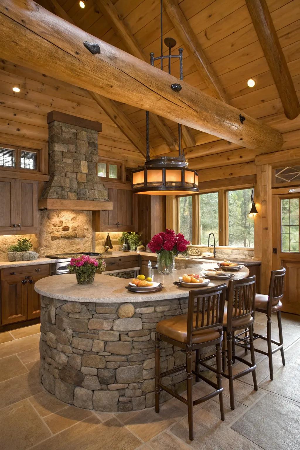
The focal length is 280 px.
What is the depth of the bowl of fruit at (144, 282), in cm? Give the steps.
Opposite edges: (125, 286), (162, 286)
True size ≈ 34.6 cm
Apparent size = 162 − 125 = 37 px
Depth = focal length × true size ÷ apparent size = 280 × 34.6 ÷ 37 = 261.8 cm
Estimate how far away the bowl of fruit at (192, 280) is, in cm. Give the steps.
Opposite edges: (178, 280), (209, 280)
True size ≈ 31.3 cm
Apparent size = 209 − 178 = 31 px
Depth = focal length × true size ÷ apparent size = 280 × 31.3 ÷ 31 = 282.7 cm
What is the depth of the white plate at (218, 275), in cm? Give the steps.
Opposite edges: (201, 273), (232, 276)
True size ≈ 35.7 cm
Apparent size = √((232 − 201)² + (276 − 273)²) = 31 px
Depth = focal length × true size ÷ apparent size = 280 × 35.7 ÷ 31 = 322.5 cm
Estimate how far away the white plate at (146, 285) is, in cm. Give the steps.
Opposite edges: (128, 283), (158, 285)
True size ≈ 28.5 cm
Apparent size = √((158 − 128)² + (285 − 283)²) = 30 px
Depth = focal length × true size ÷ apparent size = 280 × 28.5 ÷ 30 = 266.0 cm
